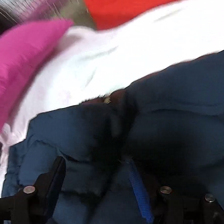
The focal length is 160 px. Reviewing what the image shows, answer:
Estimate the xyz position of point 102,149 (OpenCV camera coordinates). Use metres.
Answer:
(-0.007, 0.029, 0.116)

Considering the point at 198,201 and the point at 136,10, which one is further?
the point at 136,10

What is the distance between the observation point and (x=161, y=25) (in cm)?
26.4

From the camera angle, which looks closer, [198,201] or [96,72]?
[198,201]

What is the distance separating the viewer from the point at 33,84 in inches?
12.87

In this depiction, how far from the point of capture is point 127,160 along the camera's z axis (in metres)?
0.114

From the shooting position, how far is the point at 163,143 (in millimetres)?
106

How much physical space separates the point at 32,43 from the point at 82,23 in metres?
0.492

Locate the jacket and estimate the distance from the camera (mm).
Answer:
(206,118), 101 mm

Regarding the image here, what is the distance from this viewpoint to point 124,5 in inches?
14.25

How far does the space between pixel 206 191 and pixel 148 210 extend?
0.159 feet

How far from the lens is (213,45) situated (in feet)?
0.603

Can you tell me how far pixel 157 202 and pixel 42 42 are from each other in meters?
0.310

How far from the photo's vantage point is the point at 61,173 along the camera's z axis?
91 millimetres

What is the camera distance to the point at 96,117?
0.117m

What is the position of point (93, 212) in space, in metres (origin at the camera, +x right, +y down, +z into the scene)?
(-0.012, 0.078, 0.102)

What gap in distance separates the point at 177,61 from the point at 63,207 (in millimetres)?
229

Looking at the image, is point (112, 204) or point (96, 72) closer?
point (112, 204)
